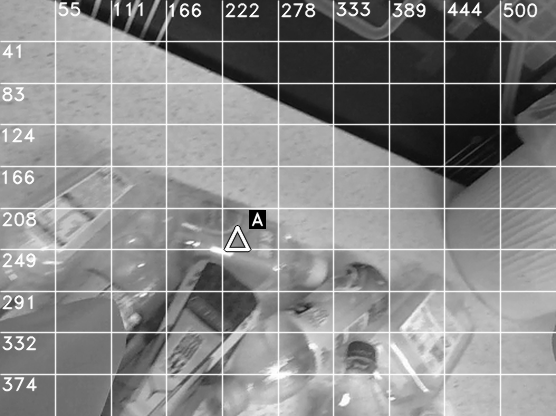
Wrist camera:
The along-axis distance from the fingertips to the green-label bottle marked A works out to 23.4 cm.
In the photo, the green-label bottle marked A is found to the left of the gripper.
